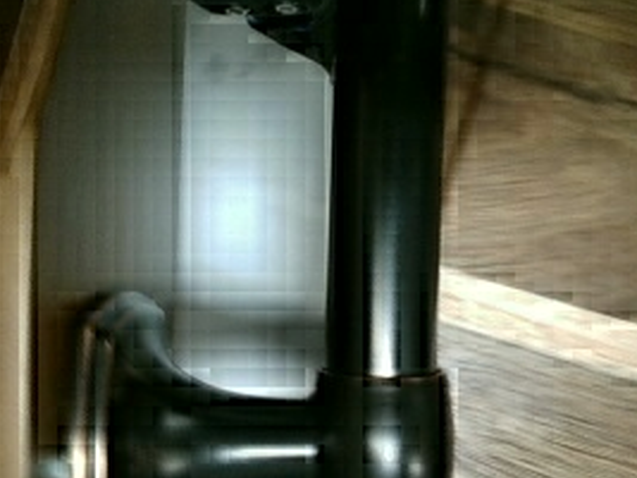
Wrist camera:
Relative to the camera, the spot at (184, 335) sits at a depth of 21.0 cm.
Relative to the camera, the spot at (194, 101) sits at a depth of 21.2 cm.
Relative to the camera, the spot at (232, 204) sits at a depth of 21.2 cm.
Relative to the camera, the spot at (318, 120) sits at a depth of 21.3 cm.
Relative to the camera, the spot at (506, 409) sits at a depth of 19.8 cm.
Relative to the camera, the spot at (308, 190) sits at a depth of 21.3 cm.
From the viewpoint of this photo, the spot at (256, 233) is 21.2 cm away.
